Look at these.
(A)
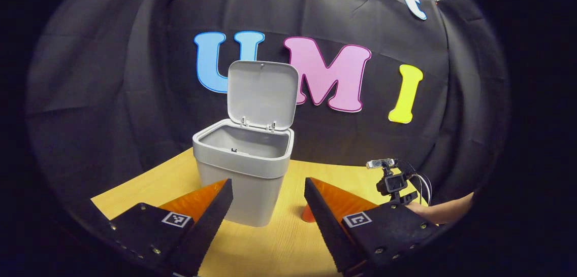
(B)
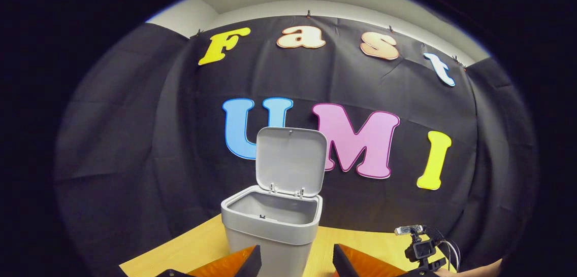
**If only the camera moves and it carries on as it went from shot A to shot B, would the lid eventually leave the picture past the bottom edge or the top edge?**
the bottom edge

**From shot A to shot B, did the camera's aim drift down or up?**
up

